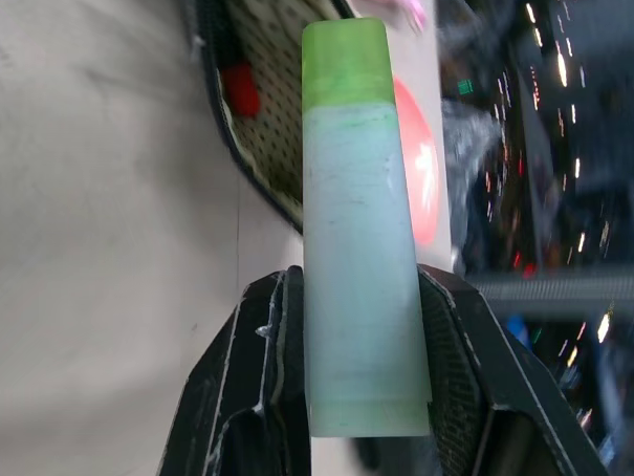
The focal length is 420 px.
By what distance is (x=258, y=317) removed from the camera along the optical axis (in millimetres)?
73

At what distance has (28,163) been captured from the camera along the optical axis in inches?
6.16

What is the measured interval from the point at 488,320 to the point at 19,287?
163 millimetres

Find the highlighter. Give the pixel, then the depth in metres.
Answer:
(362, 250), 0.087 metres

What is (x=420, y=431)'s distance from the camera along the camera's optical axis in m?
0.076

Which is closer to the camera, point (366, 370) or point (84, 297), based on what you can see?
point (366, 370)

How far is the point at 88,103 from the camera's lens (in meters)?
0.179

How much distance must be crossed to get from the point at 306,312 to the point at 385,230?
0.080 feet

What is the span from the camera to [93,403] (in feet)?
0.557

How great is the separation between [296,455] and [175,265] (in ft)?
0.531

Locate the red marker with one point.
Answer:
[239,88]

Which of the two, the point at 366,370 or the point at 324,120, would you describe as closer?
the point at 366,370

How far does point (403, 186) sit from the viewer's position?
0.316ft

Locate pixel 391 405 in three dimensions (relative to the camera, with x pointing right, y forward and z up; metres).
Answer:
(0.014, 0.077, -0.032)

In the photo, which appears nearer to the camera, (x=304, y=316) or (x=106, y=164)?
(x=304, y=316)

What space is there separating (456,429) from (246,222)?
0.667 feet

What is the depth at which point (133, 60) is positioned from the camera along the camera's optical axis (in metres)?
0.200

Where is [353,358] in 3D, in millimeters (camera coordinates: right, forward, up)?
(7, 80, -23)

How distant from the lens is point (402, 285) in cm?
8.4
